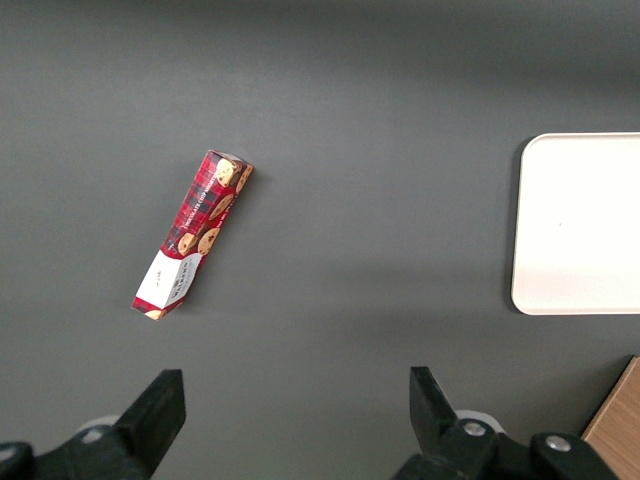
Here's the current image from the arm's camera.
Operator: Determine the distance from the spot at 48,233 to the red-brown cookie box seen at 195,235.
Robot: ~9.1 inches
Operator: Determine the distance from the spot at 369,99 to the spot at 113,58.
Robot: ~13.2 inches
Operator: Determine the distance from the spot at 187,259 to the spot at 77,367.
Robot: ~10.6 inches
